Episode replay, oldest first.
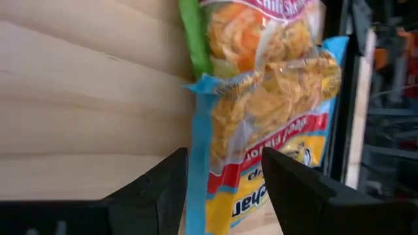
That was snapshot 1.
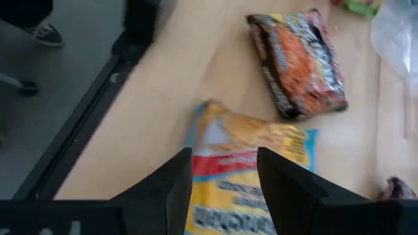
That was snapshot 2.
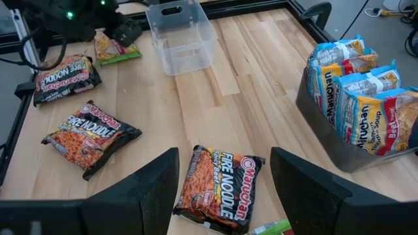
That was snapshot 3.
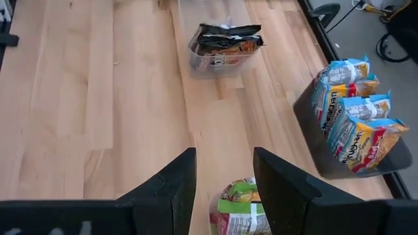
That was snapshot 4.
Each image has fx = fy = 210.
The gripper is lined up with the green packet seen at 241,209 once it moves 0.03 m to the right and 0.13 m down.
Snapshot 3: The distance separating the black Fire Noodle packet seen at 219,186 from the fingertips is 0.22 m.
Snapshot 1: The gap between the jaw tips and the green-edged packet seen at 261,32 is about 0.08 m.
